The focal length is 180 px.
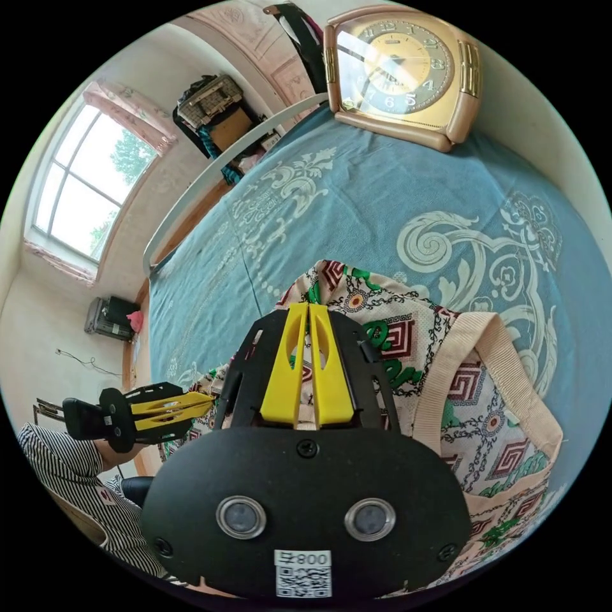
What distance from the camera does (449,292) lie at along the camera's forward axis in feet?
0.510

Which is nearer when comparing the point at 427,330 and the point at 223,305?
the point at 427,330

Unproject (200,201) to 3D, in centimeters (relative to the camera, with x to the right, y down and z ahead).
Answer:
(-169.2, -169.5, 219.5)

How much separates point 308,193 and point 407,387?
351 millimetres

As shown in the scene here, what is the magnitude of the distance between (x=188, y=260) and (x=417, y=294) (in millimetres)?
592

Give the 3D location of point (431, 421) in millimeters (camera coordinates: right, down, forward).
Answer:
(117, 106, 125)

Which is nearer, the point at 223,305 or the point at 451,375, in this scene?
the point at 451,375

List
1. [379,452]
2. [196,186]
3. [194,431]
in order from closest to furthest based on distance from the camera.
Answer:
[379,452], [194,431], [196,186]

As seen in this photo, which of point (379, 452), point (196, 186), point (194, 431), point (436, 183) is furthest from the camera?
point (196, 186)

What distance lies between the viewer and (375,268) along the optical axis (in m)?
0.204

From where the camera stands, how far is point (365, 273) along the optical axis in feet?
0.645

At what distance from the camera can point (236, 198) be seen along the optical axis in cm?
44.3

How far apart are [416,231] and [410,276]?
0.065 meters

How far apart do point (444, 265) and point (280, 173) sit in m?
0.438

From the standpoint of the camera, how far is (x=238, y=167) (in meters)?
1.525

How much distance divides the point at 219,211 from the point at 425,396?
645mm

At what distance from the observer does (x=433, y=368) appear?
141 mm

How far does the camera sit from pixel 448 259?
0.163 meters

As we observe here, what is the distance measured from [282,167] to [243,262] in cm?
30.5

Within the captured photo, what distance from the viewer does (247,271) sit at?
312 millimetres

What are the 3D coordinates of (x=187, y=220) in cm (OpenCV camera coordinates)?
(-198.2, -146.1, 232.3)

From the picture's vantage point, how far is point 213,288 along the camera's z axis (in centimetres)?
35.0
